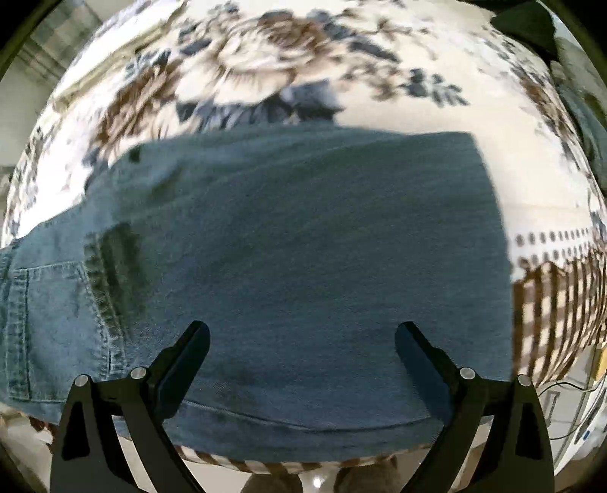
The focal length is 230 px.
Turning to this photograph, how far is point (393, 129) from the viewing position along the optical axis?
194 millimetres
